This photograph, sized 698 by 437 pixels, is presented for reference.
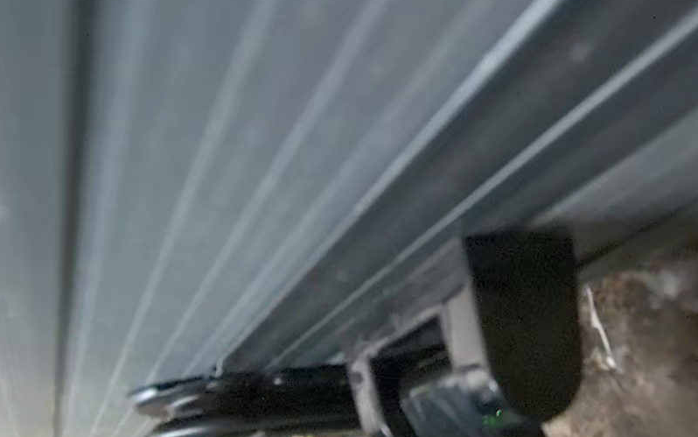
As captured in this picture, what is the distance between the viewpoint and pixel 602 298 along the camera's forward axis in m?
0.101

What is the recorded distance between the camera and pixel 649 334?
0.298 feet

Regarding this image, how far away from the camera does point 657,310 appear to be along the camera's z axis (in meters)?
0.090

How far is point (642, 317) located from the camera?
92mm

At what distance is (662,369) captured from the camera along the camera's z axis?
0.088 m

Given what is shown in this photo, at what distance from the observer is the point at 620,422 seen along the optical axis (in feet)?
0.312
